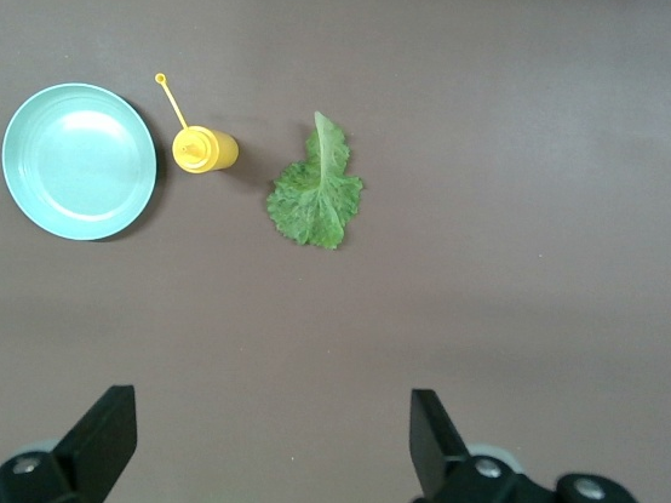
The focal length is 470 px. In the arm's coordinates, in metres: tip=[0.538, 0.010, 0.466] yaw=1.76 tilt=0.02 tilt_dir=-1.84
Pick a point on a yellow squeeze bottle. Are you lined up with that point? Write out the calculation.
Yellow squeeze bottle: at (201, 148)
Going straight down, the gripper lands at: (303, 237)
Gap right in the picture ≈ -0.097 m
Gap up in the picture ≈ 0.108 m
Picture right, in the arm's axes = (cos(yaw), sin(yaw)) = (cos(1.76), sin(1.76)) = (-0.188, 0.982)
Picture up, in the arm's axes = (-sin(yaw), cos(yaw)) = (-0.982, -0.188)
Move = gap right · picture right + gap up · picture up = -0.097 · (-0.188, 0.982) + 0.108 · (-0.982, -0.188) = (-0.088, -0.116) m
Target = tip + move = (0.538, 0.010) + (-0.088, -0.116) = (0.450, -0.106) m
Length of the move = √((-0.088)² + (-0.116)²) = 0.146 m
Lined up (within 0.02 m)? 0.146 ≥ 0.02, so no
